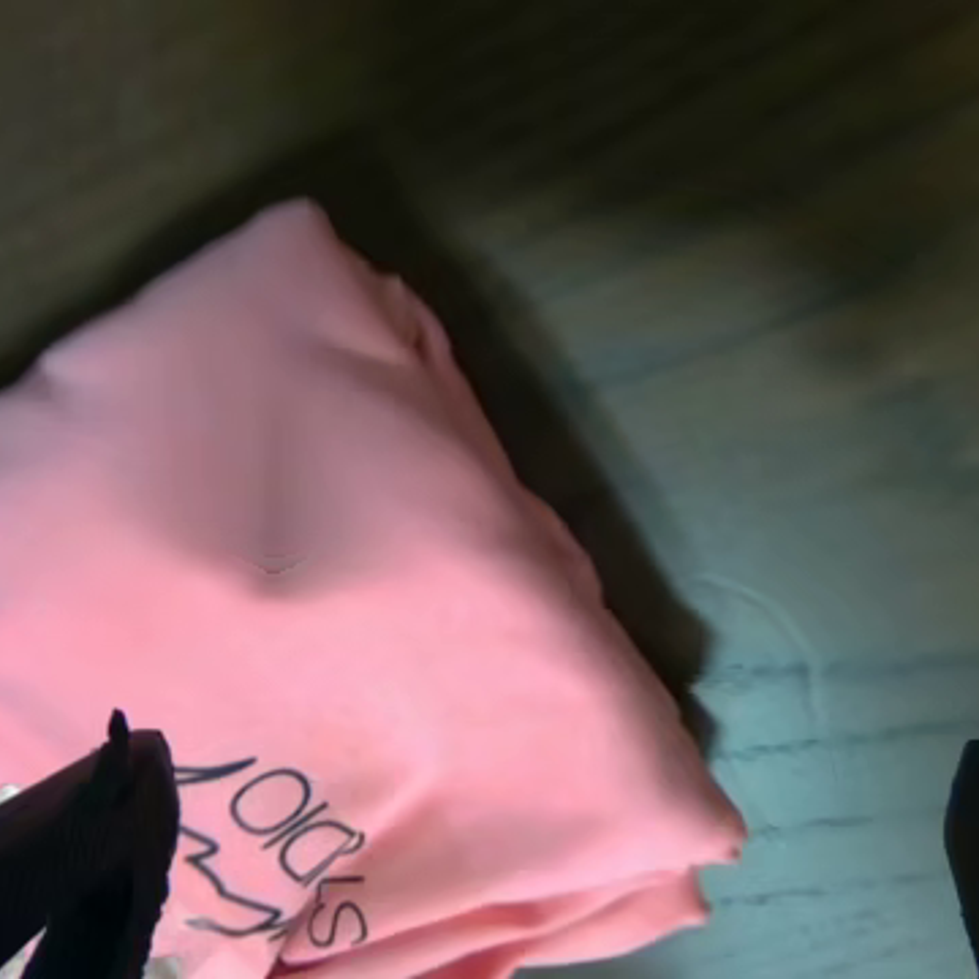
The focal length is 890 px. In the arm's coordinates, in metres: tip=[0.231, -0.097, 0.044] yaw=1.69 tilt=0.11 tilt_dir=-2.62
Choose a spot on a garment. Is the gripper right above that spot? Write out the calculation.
Garment: pixel (216, 539)
Where the gripper would land: (568, 685)
Offset right in the picture ≈ -0.042 m
Offset up in the picture ≈ 0.023 m
Picture right, in the arm's axes = (cos(yaw), sin(yaw)) = (cos(1.69), sin(1.69)) = (-0.119, 0.993)
Picture up, in the arm's axes = (-sin(yaw), cos(yaw)) = (-0.993, -0.119)
Move = offset right × picture right + offset up × picture up = -0.042 × (-0.119, 0.993) + 0.023 × (-0.993, -0.119) = (-0.018, -0.044) m
Target = tip + move = (0.231, -0.097) + (-0.018, -0.044) = (0.213, -0.141) m
Length of the move = √((-0.018)² + (-0.044)²) = 0.048 m
Lined up (within 0.02 m)? 0.048 ≥ 0.02, so no
